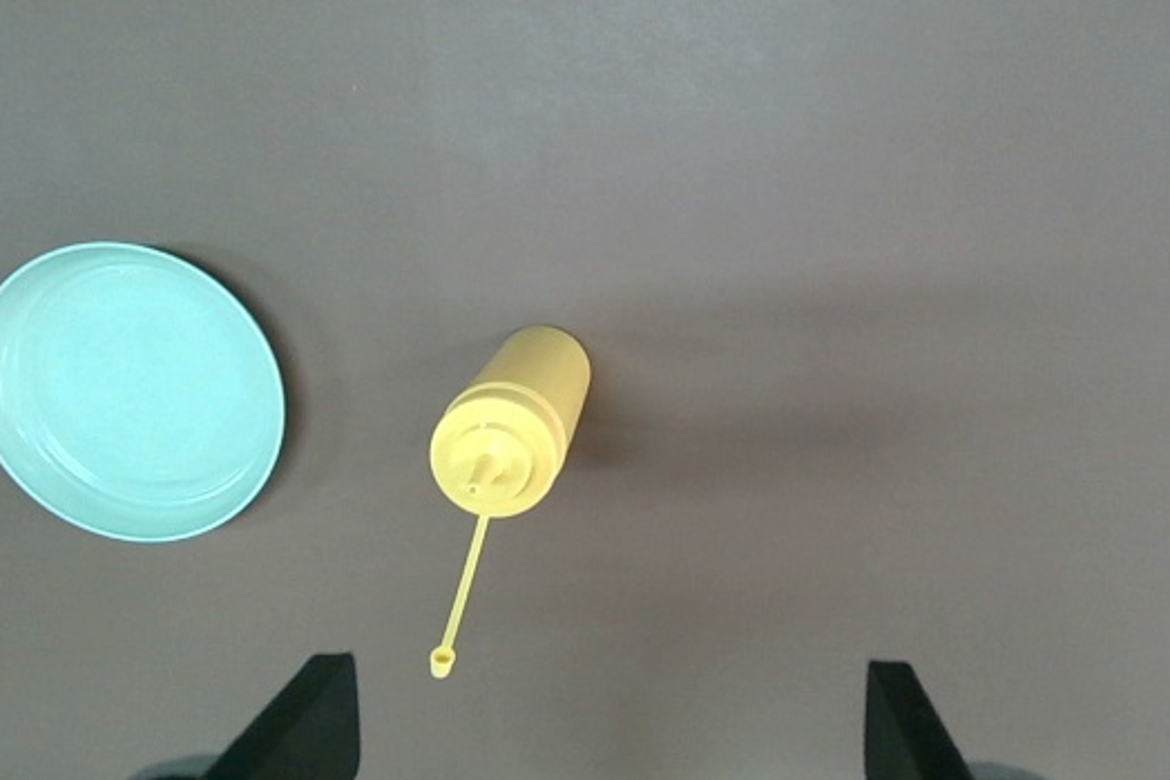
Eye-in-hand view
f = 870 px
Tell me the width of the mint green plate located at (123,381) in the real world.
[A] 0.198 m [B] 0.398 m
A
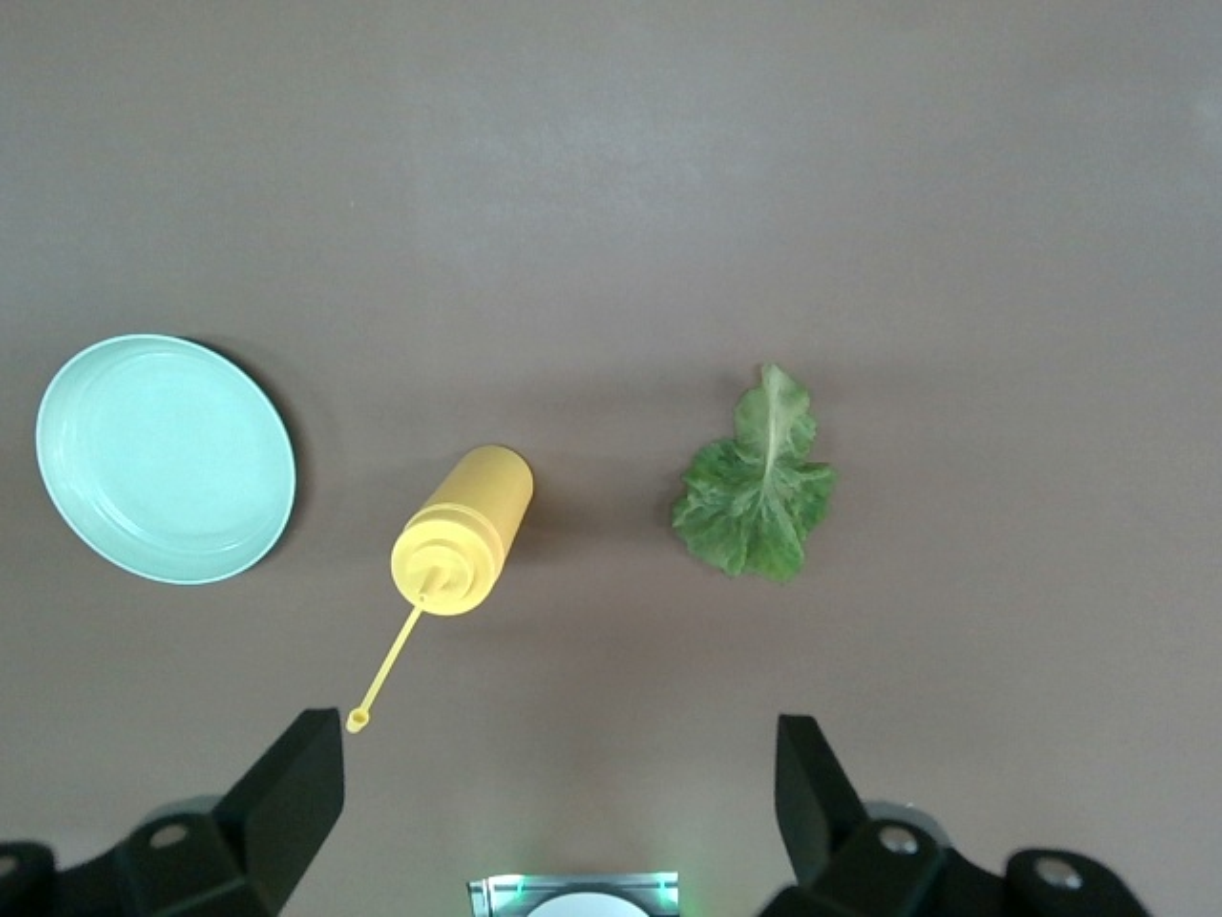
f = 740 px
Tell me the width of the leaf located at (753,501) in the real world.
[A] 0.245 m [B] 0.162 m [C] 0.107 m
C
